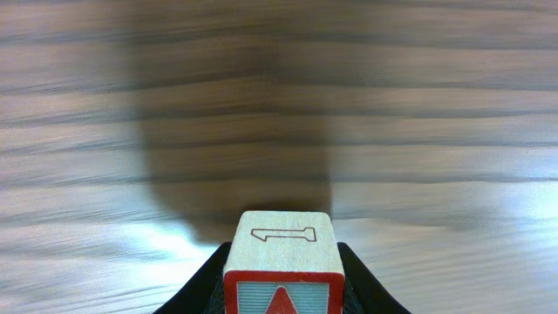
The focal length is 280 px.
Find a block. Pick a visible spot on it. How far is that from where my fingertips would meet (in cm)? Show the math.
Where the fingertips would meet: pixel (278, 258), depth ~ 9.5 cm
Block: pixel (283, 274), depth ~ 6.6 cm
Forward = object depth - fingertip depth = 6.6 - 9.5 = -2.9 cm
Right of the fingertips ~ 0.2 cm
Down from the fingertips ~ -0.6 cm
Total distance = sqrt(forward**2 + right**2 + down**2) = sqrt((-2.9)**2 + 0.2**2 + (-0.6)**2) = 3.0 cm
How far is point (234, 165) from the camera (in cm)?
9.1
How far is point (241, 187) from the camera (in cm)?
9.4
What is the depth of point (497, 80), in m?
0.093
